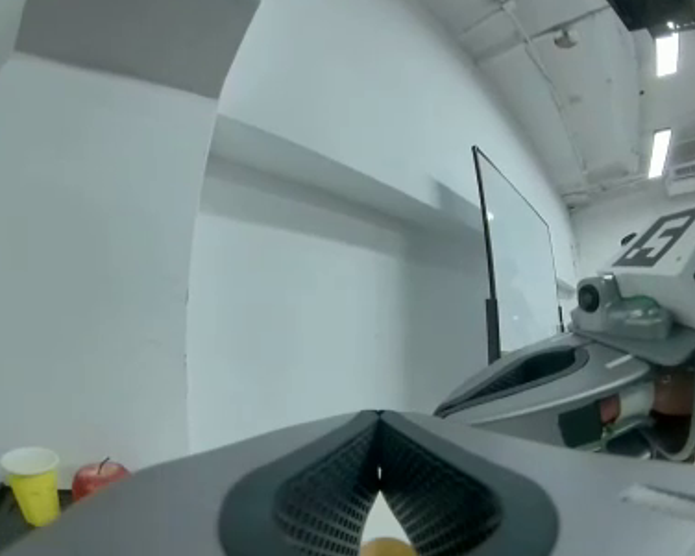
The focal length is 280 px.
pixel (442,217) depth from viewpoint (meters) ... 1.04
spatial distance pixel (263,383) to pixel (564,253) (meters) ... 3.95
direct distance pixel (442,217)–pixel (307,289) (meters) ... 0.61
pixel (564,253) camera depth (meters) ... 3.07
spatial distance pixel (348,409) to pixel (564,211) (meters) ... 4.70
